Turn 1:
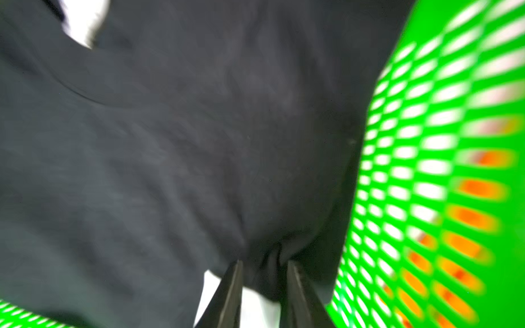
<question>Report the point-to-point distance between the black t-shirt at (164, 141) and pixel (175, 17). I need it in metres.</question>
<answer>0.061</answer>
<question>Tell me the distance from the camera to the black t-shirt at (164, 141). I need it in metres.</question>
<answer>0.106</answer>
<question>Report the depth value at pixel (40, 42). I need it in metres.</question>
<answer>0.107</answer>
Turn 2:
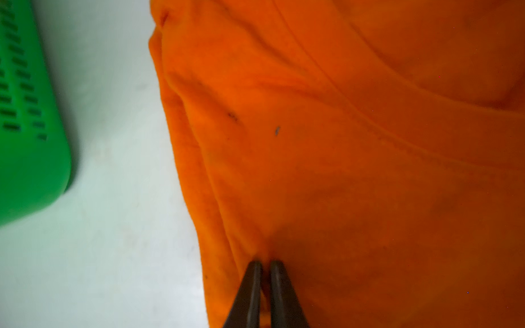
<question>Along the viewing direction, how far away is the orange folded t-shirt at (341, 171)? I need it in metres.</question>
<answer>0.086</answer>
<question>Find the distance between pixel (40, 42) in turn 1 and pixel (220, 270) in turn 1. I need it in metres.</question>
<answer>0.158</answer>
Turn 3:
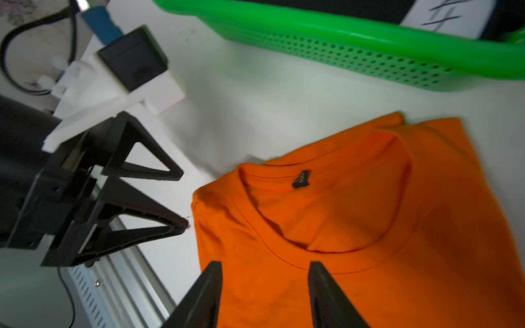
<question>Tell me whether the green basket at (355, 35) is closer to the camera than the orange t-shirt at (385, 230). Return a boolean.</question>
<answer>True</answer>
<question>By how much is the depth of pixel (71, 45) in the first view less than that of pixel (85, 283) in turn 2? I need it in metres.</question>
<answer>0.034</answer>
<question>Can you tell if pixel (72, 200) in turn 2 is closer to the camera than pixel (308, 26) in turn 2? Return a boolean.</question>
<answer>False</answer>
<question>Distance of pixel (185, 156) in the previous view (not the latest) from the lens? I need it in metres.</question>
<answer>0.106</answer>
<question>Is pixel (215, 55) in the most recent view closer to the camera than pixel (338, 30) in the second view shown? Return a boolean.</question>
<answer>False</answer>
